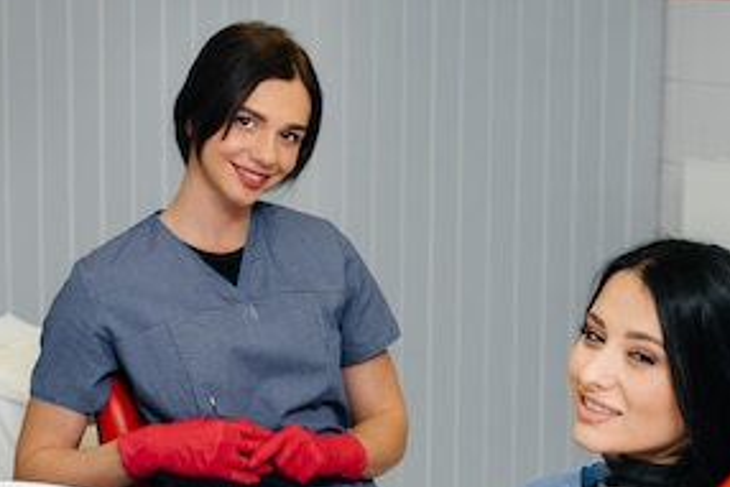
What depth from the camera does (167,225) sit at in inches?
114

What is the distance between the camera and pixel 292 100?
113 inches

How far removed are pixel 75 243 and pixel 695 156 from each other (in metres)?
1.32

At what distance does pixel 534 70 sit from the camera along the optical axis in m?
4.40

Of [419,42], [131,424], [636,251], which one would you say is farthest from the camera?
[419,42]

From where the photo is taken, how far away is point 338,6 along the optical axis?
416cm

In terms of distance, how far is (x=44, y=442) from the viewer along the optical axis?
281 cm

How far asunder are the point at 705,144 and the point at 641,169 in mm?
183

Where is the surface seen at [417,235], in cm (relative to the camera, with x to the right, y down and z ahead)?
(11, -2, 431)

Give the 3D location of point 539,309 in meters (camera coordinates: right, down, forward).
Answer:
(0.37, 0.14, 4.46)

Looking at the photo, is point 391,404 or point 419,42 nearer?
point 391,404

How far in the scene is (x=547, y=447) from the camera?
452cm

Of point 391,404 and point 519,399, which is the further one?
point 519,399

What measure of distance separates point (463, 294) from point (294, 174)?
1.46 metres

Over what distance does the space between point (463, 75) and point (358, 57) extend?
25 centimetres

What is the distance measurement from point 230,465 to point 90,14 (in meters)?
1.48

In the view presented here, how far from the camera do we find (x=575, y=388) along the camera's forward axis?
219 centimetres

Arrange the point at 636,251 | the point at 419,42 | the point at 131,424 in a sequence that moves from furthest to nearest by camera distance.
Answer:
the point at 419,42, the point at 131,424, the point at 636,251

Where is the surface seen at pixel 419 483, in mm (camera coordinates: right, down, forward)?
(112, 491, 4357)

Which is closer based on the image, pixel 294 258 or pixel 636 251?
pixel 636 251

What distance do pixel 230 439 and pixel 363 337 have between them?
0.39 metres

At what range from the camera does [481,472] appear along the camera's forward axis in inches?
175

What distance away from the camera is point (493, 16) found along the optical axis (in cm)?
434
